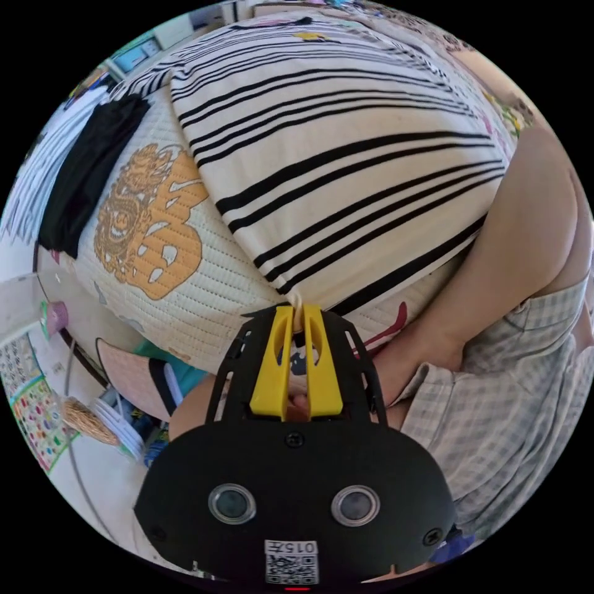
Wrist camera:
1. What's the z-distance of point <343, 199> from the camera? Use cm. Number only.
13.7
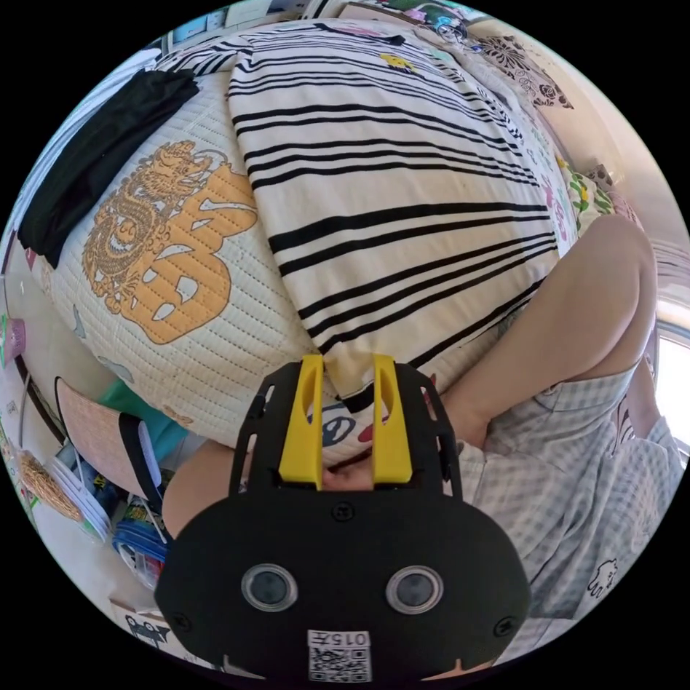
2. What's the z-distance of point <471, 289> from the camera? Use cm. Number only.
20.3
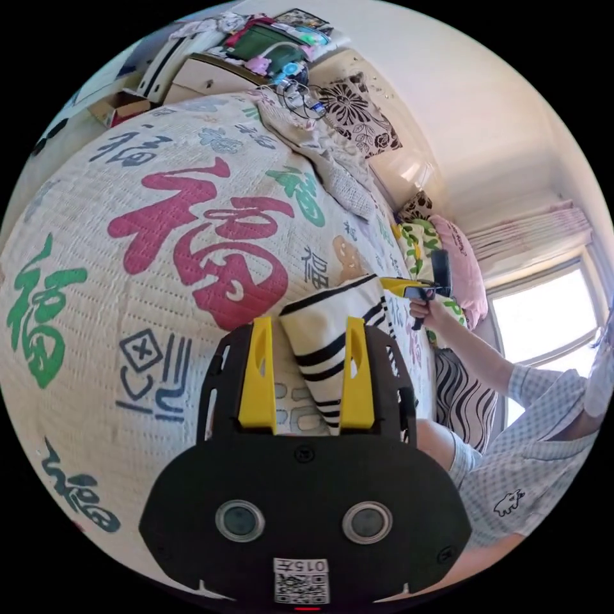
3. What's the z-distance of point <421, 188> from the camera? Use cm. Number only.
115.8
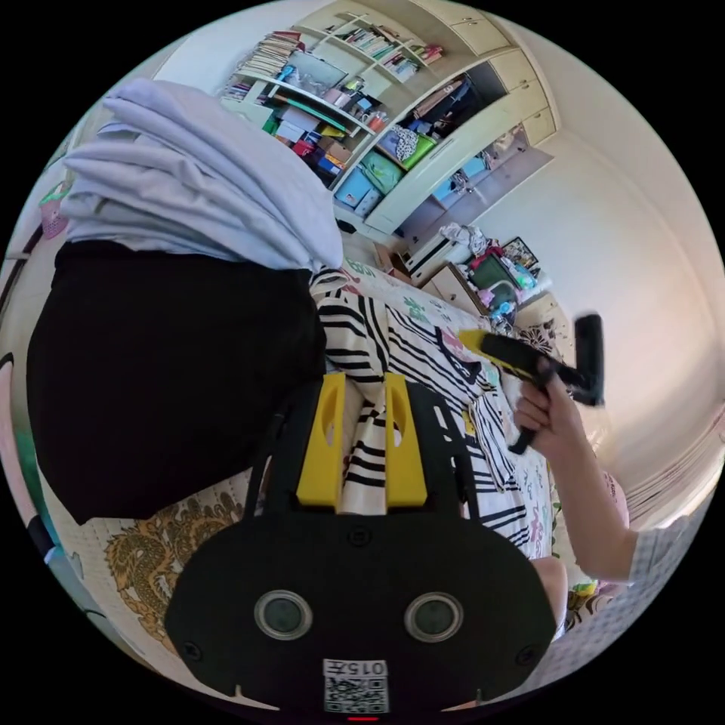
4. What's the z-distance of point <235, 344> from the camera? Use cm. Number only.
13.1
